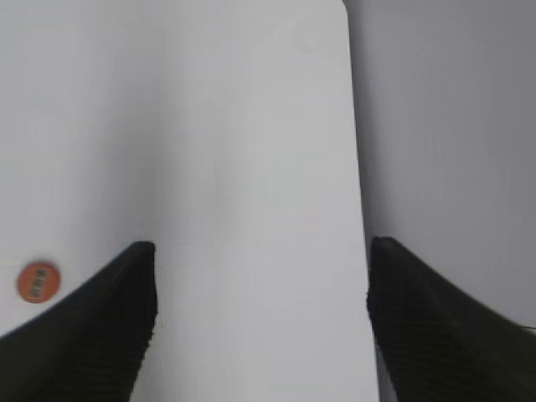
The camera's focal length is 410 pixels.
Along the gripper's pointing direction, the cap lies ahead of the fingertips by fifteen centimetres.
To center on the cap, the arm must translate left.
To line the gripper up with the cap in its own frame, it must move twelve centimetres down.
